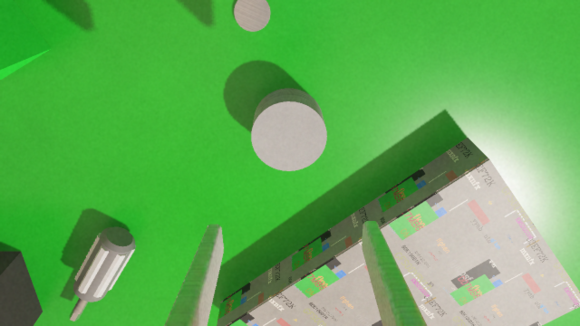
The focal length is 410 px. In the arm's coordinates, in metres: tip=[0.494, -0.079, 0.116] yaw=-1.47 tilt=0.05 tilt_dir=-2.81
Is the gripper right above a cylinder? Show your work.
Cylinder: pixel (288, 129)
Where the gripper would land: (289, 152)
Error right in the image ≈ 0.000 m
Error up in the image ≈ 0.015 m
Image right, in the arm's axes = (cos(yaw), sin(yaw)) = (cos(-1.47), sin(-1.47)) = (0.101, -0.995)
Image up, in the arm's axes = (-sin(yaw), cos(yaw)) = (0.995, 0.101)
Move = error right × image right + error up × image up = 0.000 × (0.101, -0.995) + 0.015 × (0.995, 0.101) = (0.015, 0.002) m
Goal = tip + move = (0.494, -0.079) + (0.015, 0.002) = (0.509, -0.077) m
Distance to move = √(0.015² + 0.002²) = 0.015 m
Lined up (within 0.02 m)? 0.015 < 0.02, so yes
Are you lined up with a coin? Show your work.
Coin: pixel (252, 14)
Where the gripper would land: (289, 152)
Error right in the image ≈ -0.020 m
Error up in the image ≈ 0.078 m
Image right, in the arm's axes = (cos(yaw), sin(yaw)) = (cos(-1.47), sin(-1.47)) = (0.101, -0.995)
Image up, in the arm's axes = (-sin(yaw), cos(yaw)) = (0.995, 0.101)
Move = error right × image right + error up × image up = -0.020 × (0.101, -0.995) + 0.078 × (0.995, 0.101) = (0.076, 0.028) m
Goal = tip + move = (0.494, -0.079) + (0.076, 0.028) = (0.570, -0.051) m
Distance to move = √(0.076² + 0.028²) = 0.081 m
Lined up (within 0.02 m)? 0.081 ≥ 0.02, so no
